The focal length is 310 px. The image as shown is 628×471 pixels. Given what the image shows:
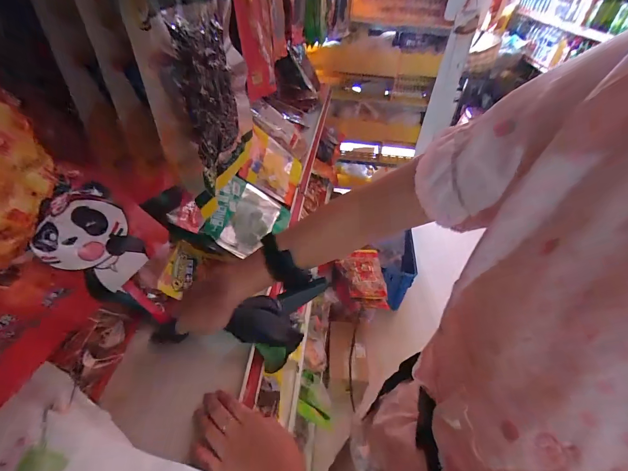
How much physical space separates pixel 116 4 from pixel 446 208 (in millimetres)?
284

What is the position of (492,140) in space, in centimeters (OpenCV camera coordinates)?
(13.4, -7.1, 23.2)

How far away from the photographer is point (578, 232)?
0.614ft

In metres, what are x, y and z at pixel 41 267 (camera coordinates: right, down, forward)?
(-0.160, 0.019, 0.181)

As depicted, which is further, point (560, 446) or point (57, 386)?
point (57, 386)

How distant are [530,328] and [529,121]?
14.0 centimetres

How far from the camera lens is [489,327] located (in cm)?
23.3

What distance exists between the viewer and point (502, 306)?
8.98 inches

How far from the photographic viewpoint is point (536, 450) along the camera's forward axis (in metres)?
0.183

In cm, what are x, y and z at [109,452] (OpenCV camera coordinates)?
(-20.4, 21.7, 30.8)

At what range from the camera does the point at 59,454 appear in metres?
0.287

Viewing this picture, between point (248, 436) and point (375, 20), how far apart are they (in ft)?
5.295

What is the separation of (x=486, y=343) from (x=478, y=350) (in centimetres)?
1.1

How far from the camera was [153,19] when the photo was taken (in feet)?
0.646

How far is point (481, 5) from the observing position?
1.214 meters

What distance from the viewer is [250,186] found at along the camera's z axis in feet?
2.214

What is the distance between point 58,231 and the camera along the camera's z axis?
0.192m

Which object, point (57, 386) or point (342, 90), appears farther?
point (342, 90)

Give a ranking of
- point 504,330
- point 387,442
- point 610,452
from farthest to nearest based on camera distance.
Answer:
point 387,442 → point 504,330 → point 610,452

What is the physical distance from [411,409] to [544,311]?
0.271m

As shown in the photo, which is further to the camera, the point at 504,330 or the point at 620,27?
the point at 620,27

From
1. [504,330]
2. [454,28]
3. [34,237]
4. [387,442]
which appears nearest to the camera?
[34,237]

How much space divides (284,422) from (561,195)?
0.689 meters
